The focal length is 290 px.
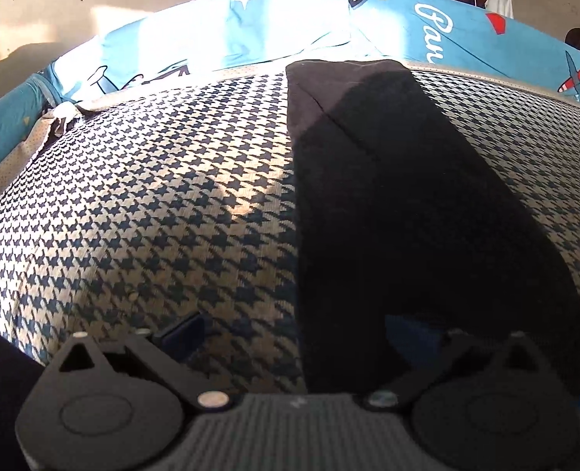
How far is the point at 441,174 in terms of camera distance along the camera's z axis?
22.7cm

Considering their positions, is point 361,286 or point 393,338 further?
point 361,286

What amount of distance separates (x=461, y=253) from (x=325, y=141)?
15.9 cm

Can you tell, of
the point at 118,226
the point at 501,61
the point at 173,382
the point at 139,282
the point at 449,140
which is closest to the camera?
the point at 173,382

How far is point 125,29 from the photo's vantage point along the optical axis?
1.339ft

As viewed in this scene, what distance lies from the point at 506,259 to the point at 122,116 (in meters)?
0.558

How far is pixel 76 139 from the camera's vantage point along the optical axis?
374mm

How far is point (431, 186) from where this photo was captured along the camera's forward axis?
21.7 centimetres

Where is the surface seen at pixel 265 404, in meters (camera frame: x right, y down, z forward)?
(-0.006, 0.039, 0.059)

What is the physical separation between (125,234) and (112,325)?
86 mm

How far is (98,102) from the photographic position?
455mm

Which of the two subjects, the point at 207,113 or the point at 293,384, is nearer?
the point at 293,384

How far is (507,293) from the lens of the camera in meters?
0.145

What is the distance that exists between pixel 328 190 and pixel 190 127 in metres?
0.230

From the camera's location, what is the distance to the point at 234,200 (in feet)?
0.771

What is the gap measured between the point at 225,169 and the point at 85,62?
1.755 ft

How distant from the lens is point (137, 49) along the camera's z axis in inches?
17.10

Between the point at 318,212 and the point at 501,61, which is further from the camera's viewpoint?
the point at 501,61

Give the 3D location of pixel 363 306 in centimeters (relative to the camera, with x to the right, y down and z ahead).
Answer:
(4.1, 4.0, 15.5)

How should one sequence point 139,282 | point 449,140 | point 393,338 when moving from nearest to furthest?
1. point 393,338
2. point 139,282
3. point 449,140

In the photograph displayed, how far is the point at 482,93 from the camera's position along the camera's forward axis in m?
0.365

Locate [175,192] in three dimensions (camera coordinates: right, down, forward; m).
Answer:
(-0.107, -0.041, 0.251)

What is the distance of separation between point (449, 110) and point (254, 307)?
1.176 feet
